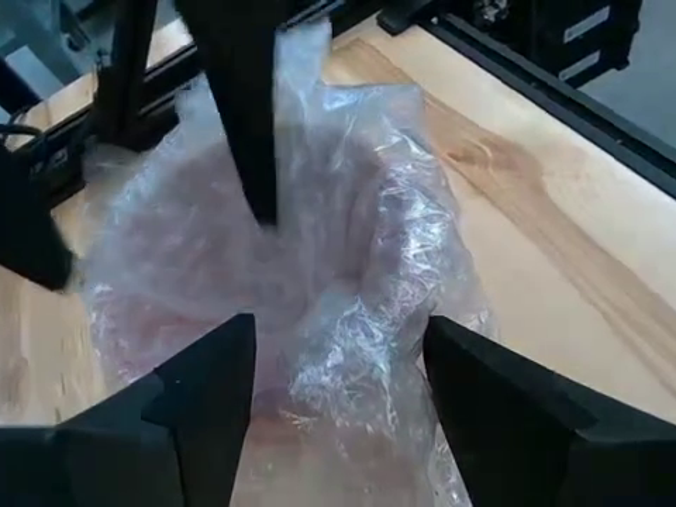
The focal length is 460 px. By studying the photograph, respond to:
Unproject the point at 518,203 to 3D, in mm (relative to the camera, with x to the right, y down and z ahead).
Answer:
(87, -24, 228)

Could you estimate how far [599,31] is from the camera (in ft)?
1.466

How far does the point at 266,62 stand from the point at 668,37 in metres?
1.435

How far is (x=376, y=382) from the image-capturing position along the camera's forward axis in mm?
107

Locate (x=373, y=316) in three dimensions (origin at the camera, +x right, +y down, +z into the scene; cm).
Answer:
(0.8, 1.5, 11.2)

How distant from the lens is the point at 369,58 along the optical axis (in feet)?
1.077

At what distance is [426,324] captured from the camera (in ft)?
0.358

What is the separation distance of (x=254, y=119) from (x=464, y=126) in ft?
0.574

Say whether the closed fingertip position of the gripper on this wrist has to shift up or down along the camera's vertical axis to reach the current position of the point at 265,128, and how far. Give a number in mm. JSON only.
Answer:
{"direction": "up", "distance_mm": 53}

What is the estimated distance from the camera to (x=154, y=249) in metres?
0.143

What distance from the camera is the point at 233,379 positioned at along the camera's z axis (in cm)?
8.1

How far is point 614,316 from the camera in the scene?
0.187 m

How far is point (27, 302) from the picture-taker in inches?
10.77

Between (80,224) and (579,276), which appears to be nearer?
(579,276)

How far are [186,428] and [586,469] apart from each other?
0.165 ft

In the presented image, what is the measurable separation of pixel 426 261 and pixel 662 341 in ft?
0.398

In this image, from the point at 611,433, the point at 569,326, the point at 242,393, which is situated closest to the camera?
the point at 611,433

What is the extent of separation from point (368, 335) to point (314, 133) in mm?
57

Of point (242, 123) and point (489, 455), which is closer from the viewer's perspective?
point (489, 455)

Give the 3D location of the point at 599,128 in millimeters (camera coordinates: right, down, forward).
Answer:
(135, -65, 246)

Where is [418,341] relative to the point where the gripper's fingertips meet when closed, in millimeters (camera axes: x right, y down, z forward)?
(18, 1, 0)

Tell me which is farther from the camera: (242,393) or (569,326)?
(569,326)

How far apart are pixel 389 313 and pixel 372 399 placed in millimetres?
20

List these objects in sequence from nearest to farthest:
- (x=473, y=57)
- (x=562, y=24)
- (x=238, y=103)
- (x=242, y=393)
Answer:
(x=242, y=393)
(x=238, y=103)
(x=473, y=57)
(x=562, y=24)

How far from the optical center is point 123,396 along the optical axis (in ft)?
0.209

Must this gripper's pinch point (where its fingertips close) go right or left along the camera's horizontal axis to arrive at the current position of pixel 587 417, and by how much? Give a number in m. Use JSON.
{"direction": "right", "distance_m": 0.032}

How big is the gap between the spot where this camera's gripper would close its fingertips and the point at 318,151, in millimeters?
53
